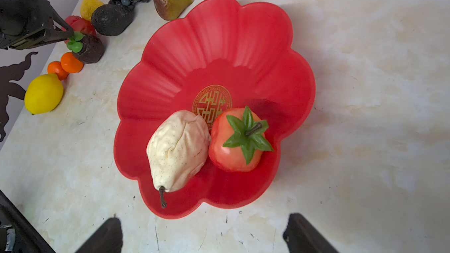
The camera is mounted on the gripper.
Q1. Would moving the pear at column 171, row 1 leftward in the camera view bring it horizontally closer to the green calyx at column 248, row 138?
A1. No

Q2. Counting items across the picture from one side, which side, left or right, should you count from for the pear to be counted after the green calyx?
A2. Right

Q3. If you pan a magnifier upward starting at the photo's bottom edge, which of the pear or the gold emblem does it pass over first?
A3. The gold emblem

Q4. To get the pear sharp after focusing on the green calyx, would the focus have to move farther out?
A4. Yes

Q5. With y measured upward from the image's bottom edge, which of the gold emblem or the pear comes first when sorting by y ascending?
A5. The gold emblem

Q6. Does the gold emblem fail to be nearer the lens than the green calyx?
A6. Yes

